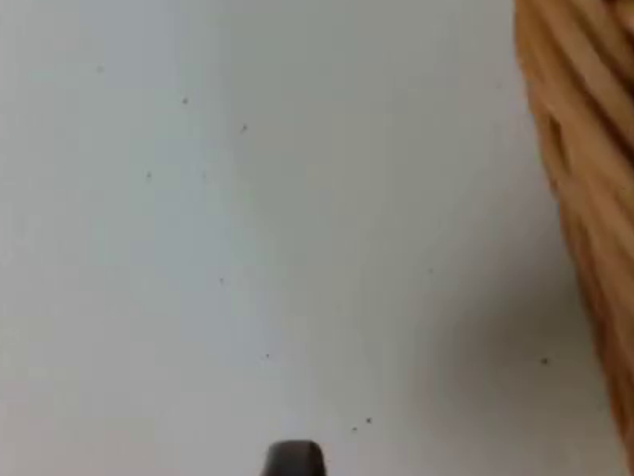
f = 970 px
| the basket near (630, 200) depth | 128 mm |
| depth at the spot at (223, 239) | 161 mm |
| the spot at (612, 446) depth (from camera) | 172 mm |
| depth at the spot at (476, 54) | 170 mm |
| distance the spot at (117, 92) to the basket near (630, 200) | 82 mm |
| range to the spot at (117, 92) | 158 mm |
